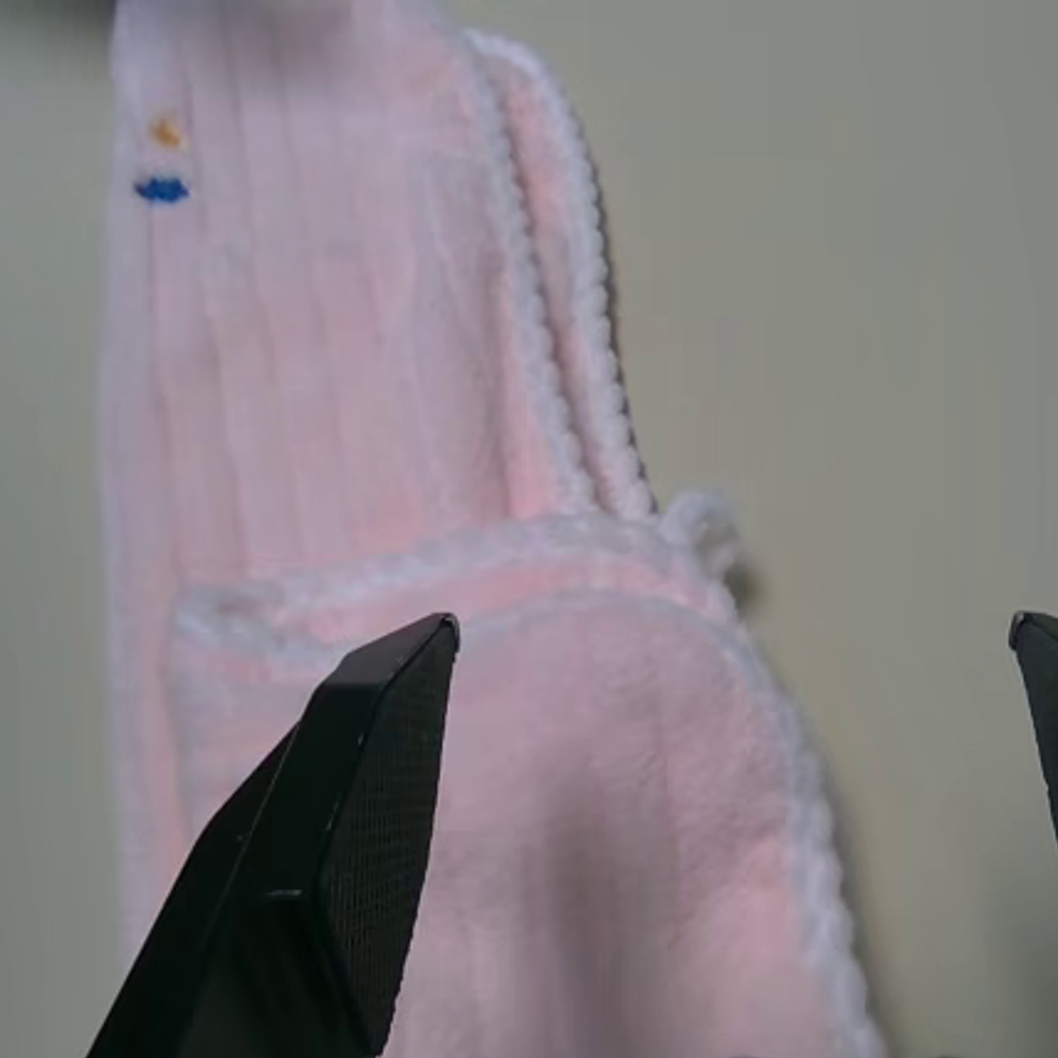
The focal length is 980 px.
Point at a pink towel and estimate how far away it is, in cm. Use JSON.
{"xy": [367, 421], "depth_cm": 23.9}
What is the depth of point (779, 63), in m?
0.294
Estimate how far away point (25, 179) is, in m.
0.286
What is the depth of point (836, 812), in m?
0.213
